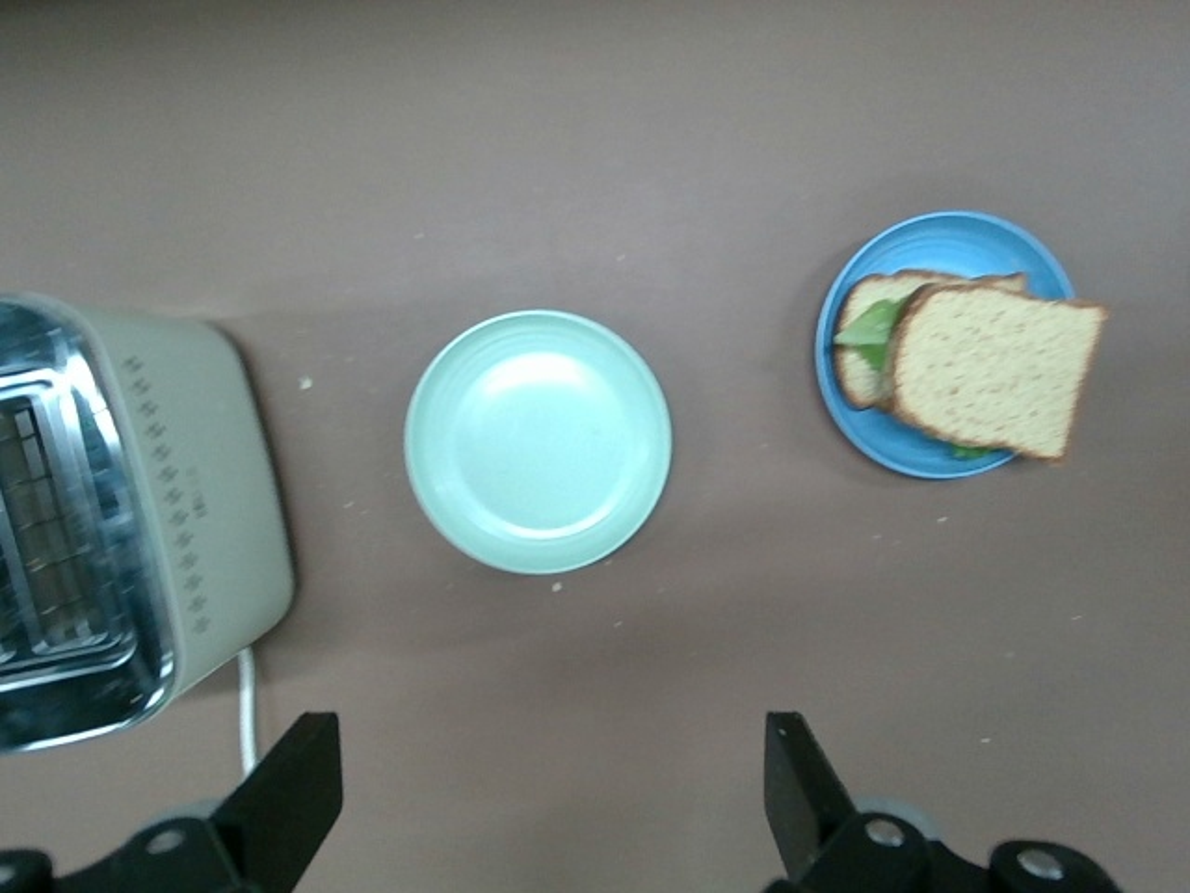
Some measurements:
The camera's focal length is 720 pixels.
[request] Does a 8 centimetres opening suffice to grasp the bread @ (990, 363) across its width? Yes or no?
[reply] No.
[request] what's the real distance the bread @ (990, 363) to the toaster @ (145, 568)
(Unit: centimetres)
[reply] It's about 54.7 centimetres.
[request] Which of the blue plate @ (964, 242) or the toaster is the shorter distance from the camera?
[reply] Looks like the toaster.
